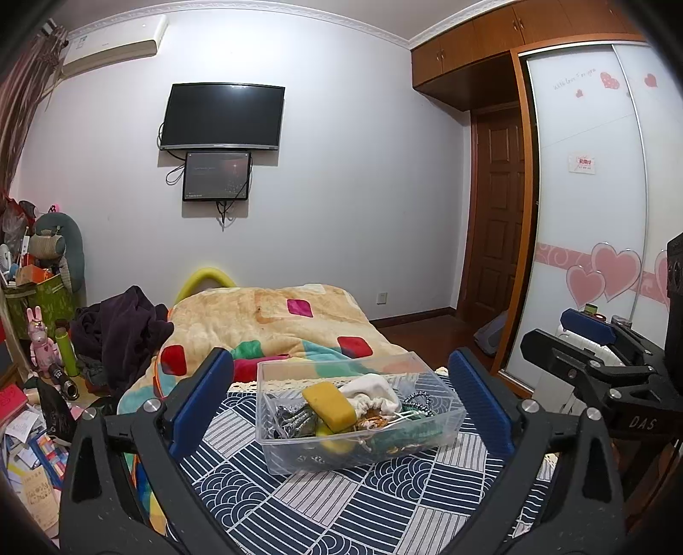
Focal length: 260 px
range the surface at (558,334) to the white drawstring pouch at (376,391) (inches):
30.8
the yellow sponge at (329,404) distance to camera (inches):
10.3
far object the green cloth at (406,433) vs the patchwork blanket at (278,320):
patchwork blanket
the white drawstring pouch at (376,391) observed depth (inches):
11.9
